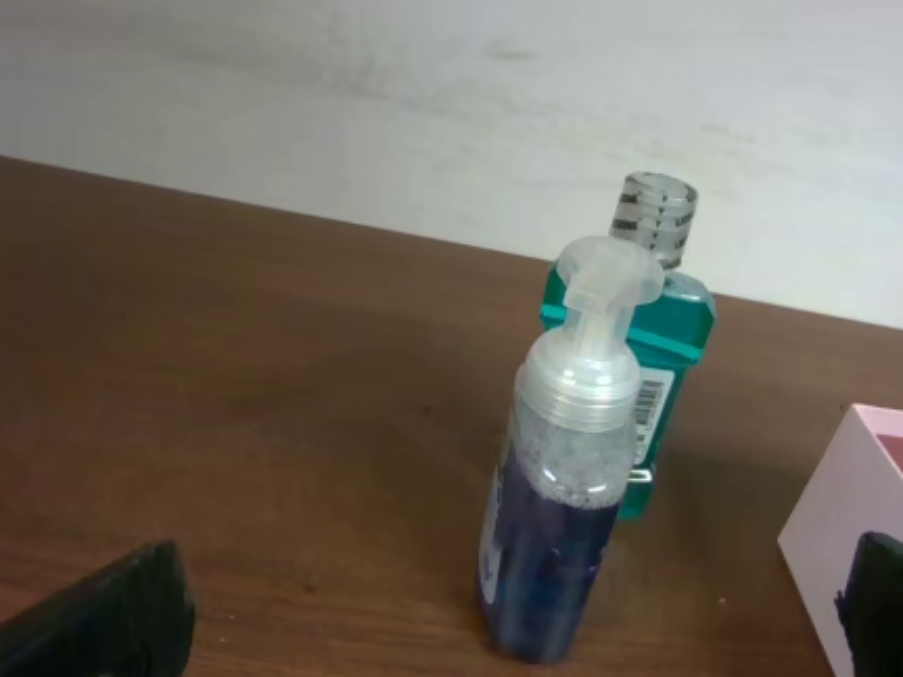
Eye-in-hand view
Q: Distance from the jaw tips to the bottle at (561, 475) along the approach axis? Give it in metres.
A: 0.115 m in the pointing direction.
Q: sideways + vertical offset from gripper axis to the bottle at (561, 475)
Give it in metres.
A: Go 0.013 m right and 0.072 m down.
